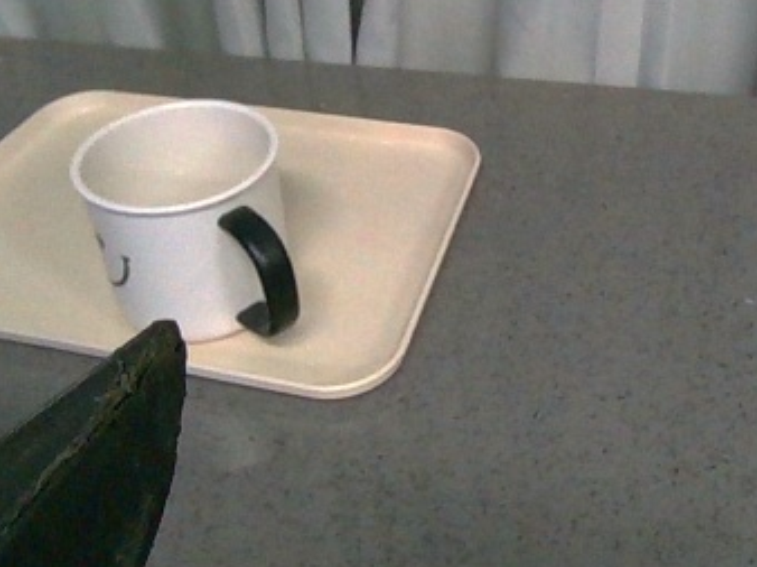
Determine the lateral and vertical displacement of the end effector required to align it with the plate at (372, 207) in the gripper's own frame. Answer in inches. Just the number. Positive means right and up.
[-2.9, -8.8]
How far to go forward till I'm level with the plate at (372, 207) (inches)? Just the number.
14.3
